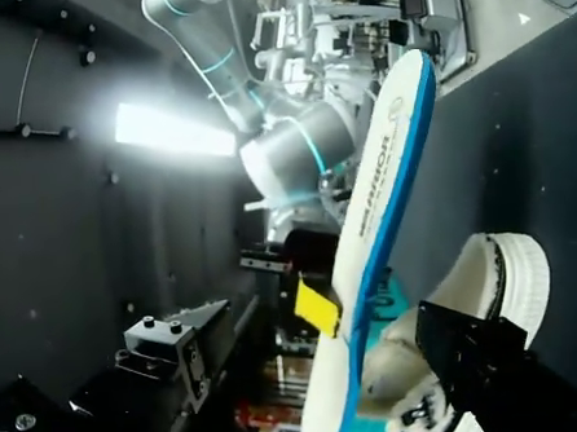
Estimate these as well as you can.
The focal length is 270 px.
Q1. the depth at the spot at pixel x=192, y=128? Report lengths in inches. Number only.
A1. 89.6

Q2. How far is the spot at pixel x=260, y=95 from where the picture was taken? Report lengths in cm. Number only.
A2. 62.8

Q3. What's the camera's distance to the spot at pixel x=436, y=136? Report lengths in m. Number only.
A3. 0.364

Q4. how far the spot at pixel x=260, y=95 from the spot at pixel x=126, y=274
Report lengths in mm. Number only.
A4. 2726

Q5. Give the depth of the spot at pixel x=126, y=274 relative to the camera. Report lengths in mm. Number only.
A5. 2545

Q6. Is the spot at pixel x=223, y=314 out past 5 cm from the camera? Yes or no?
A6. yes

